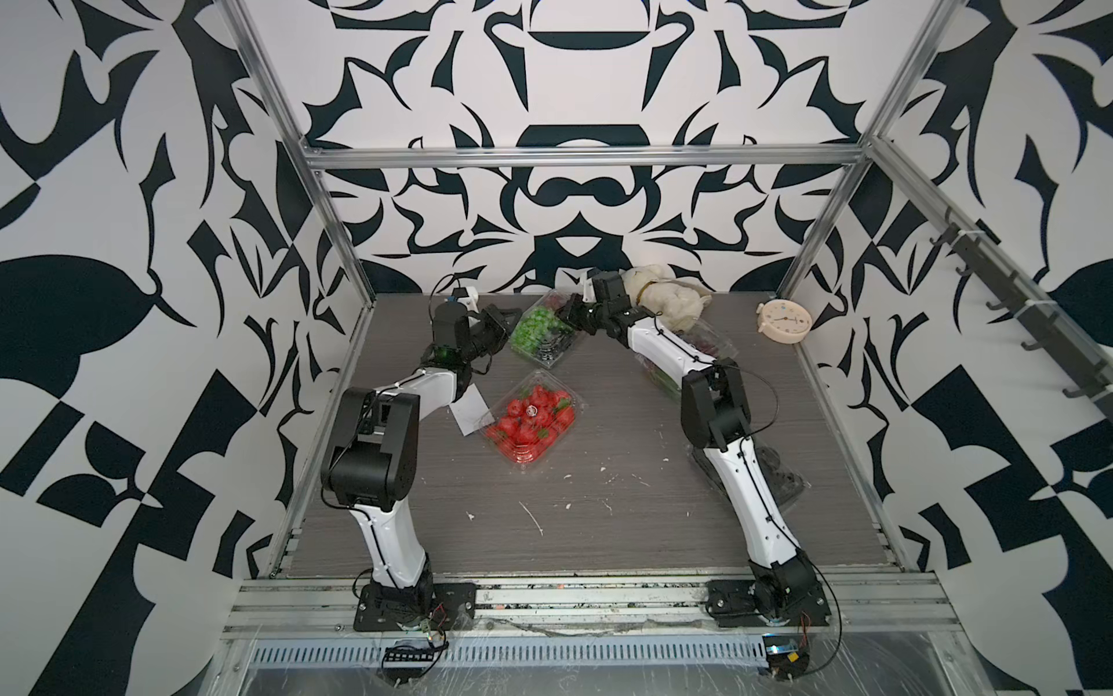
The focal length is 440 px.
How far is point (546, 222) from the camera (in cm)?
109.5
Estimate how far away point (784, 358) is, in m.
1.112
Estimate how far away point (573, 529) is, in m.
0.839
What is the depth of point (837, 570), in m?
0.813
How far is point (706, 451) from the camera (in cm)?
69.4
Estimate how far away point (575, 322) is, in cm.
97.7
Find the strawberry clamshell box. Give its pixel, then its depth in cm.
(542, 412), 91.4 cm
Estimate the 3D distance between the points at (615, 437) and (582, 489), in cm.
13.8
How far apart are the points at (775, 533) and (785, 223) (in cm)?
76.8
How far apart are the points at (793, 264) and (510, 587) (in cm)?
104.8
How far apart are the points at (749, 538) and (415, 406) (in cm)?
54.9
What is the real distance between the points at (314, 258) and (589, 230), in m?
0.663
